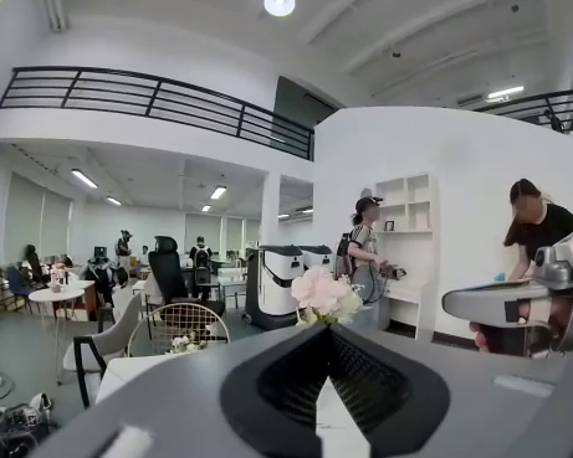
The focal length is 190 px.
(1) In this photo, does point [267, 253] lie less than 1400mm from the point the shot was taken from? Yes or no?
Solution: No
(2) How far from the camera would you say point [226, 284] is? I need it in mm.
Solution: 2821
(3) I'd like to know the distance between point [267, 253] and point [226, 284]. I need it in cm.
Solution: 100.6
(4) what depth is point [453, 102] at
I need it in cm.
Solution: 409.8
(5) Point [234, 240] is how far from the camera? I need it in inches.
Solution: 267.8
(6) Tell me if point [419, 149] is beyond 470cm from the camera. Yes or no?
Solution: No
